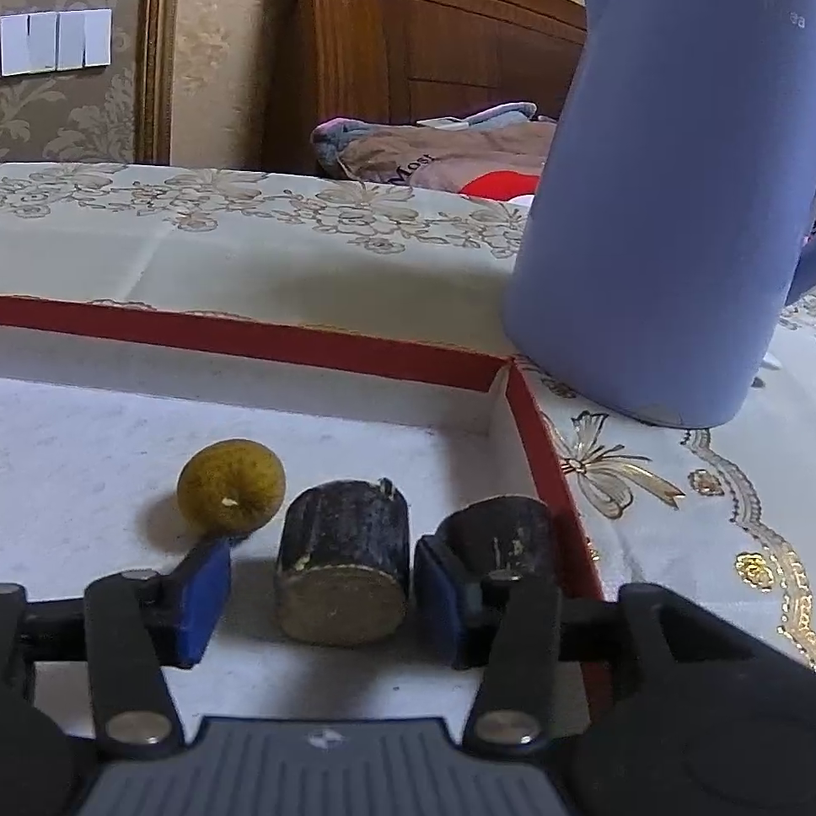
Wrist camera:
### Teleop here, how wide is the yellow-green fruit at x=231, y=486 so I can set the jaws?
roughly 0.031 metres

### between the dark cylindrical chunk at x=345, y=564 and the yellow-green fruit at x=231, y=486 which is further from camera
the yellow-green fruit

### distance from the dark cylindrical chunk at x=345, y=564 to the yellow-green fruit at x=231, y=486?
roughly 0.044 metres

